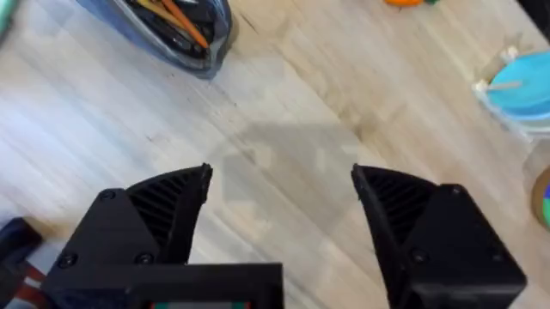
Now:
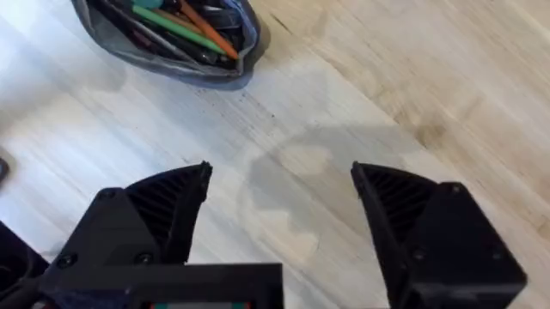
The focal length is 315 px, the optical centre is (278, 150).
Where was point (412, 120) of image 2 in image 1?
[353, 118]
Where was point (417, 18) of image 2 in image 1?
[362, 34]
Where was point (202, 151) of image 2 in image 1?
[166, 131]
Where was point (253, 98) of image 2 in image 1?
[219, 86]
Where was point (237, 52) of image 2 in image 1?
[208, 44]
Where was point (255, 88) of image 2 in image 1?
[221, 78]
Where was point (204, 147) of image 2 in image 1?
[168, 127]
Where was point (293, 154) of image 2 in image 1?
[251, 140]
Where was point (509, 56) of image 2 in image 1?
[428, 74]
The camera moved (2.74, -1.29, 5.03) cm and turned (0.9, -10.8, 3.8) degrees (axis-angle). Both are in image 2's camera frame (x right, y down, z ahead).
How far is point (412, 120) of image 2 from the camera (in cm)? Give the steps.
Same point in image 1: (353, 118)
Lens distortion: small
Corrected for the turn = (353, 118) rotated by (-0.9, 10.8, -3.8) degrees = (417, 114)
Shift in y = 114 - 120 = -6 px, too small to triangulate
Depth by eye: about 38.6 cm
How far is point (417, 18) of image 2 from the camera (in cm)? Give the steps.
Same point in image 1: (362, 34)
Lens distortion: small
Corrected for the turn = (362, 34) rotated by (-0.9, 10.8, -3.8) degrees = (420, 24)
Shift in y = 24 - 18 = 6 px, too small to triangulate
Depth by eye: about 37.7 cm
